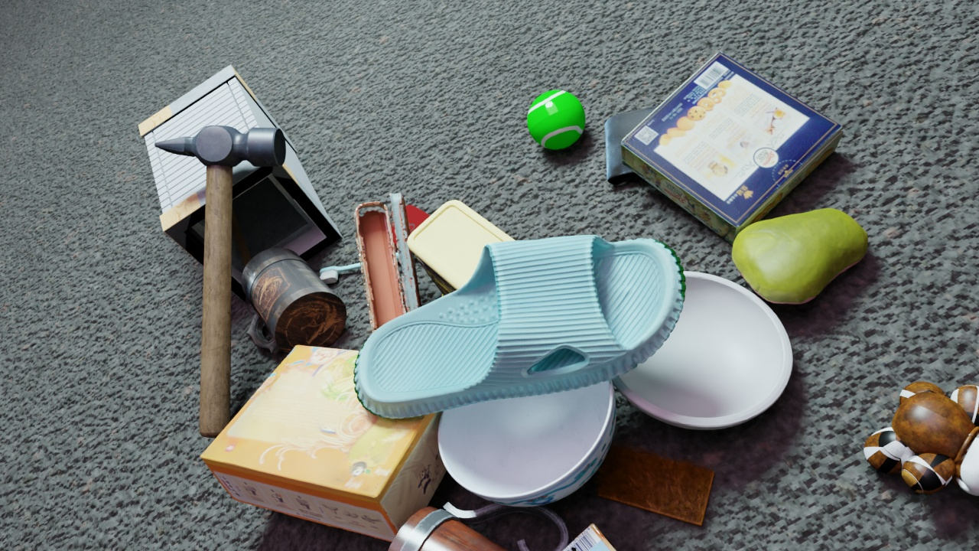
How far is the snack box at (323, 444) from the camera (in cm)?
61.9
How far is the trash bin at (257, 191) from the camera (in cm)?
88.2
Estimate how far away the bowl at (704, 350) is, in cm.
57.2
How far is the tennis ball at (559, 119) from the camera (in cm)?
78.9
